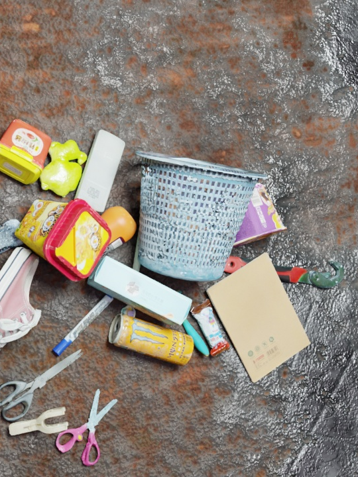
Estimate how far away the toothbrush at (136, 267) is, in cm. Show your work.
Opposite edges: (137, 249), (123, 314)
Actual span across the view ≈ 12.1 cm
Span in pixels = √((137 - 123)² + (314 - 249)²) = 66 px
Focal length ≈ 610 px
Depth = focal length · actual span / span in pixels = 610 · 12.1 / 66 = 111.8 cm
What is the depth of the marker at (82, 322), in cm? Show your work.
Opposite edges: (110, 296), (54, 354)
Actual span across the view ≈ 14.3 cm
Span in pixels = √((110 - 54)² + (354 - 296)²) = 81 px
Depth = focal length · actual span / span in pixels = 610 · 14.3 / 81 = 107.7 cm
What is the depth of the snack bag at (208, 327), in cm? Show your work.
Opposite edges: (198, 304), (221, 352)
Actual span across the view ≈ 10.0 cm
Span in pixels = √((221 - 198)² + (352 - 304)²) = 53 px
Depth = focal length · actual span / span in pixels = 610 · 10.0 / 53 = 115.1 cm
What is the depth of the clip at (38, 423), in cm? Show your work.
Opposite edges: (9, 433), (68, 422)
Actual span across the view ≈ 10.1 cm
Span in pixels = √((68 - 9)² + (433 - 422)²) = 60 px
Depth = focal length · actual span / span in pixels = 610 · 10.1 / 60 = 102.7 cm
